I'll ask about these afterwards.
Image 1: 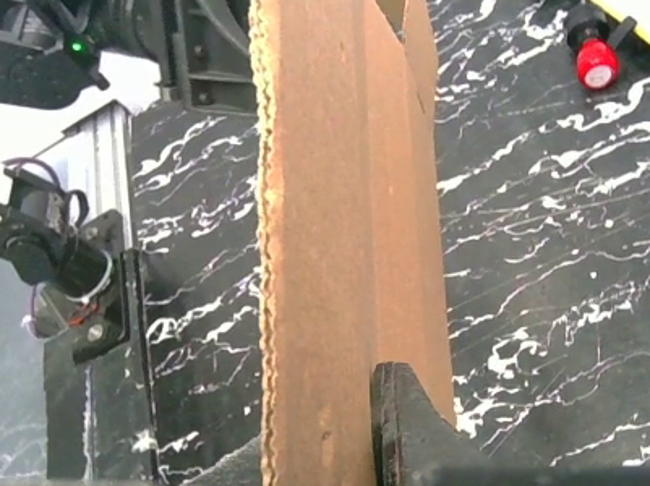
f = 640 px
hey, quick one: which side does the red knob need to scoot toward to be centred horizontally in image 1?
Left
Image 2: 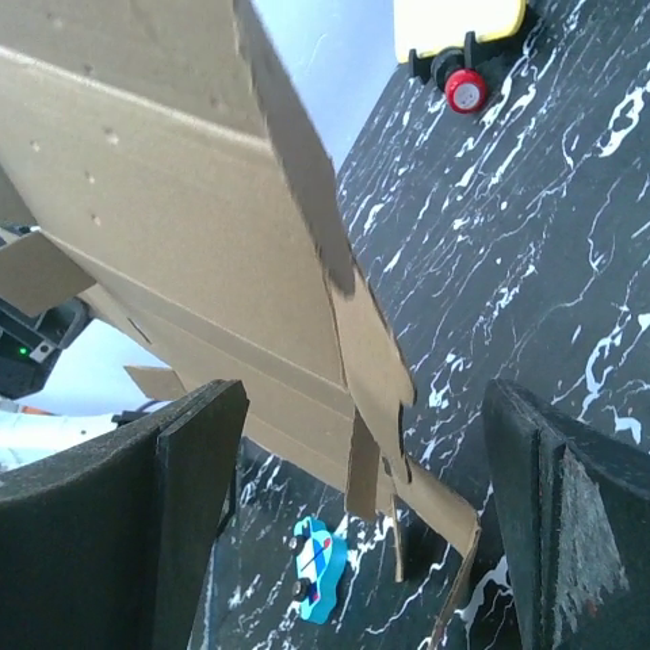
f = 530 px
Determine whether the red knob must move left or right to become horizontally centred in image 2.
Left
